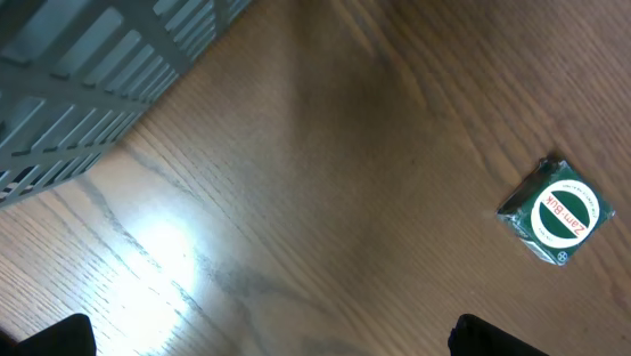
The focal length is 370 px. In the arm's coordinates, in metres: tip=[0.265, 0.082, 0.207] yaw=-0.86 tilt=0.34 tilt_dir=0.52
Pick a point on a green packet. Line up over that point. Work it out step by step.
Green packet: at (554, 211)
Where the gripper would land: (251, 215)
Offset right in the image ≈ 0.248 m
Offset up in the image ≈ 0.008 m
Image right, in the arm's axes = (cos(yaw), sin(yaw)) = (cos(-0.86), sin(-0.86)) = (0.652, -0.758)
Image up, in the arm's axes = (-sin(yaw), cos(yaw)) = (0.758, 0.652)
Move = offset right · image right + offset up · image up = 0.248 · (0.652, -0.758) + 0.008 · (0.758, 0.652) = (0.168, -0.183) m
Target = tip + move = (0.265, 0.082) + (0.168, -0.183) = (0.433, -0.101) m
Length of the move = √(0.168² + (-0.183)²) = 0.248 m
Lined up already (within 0.02 m)? 0.248 ≥ 0.02, so no
